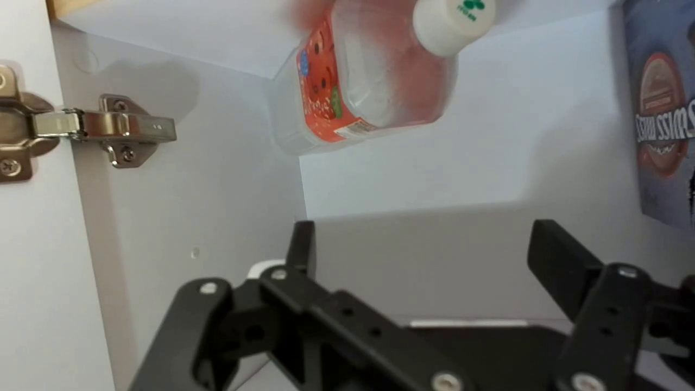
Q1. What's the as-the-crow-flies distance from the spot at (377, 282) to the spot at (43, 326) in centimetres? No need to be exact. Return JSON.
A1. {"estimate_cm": 33}

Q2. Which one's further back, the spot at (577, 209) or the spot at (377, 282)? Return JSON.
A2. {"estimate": "spot at (377, 282)"}

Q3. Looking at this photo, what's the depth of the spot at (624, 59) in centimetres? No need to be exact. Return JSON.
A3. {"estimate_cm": 36}

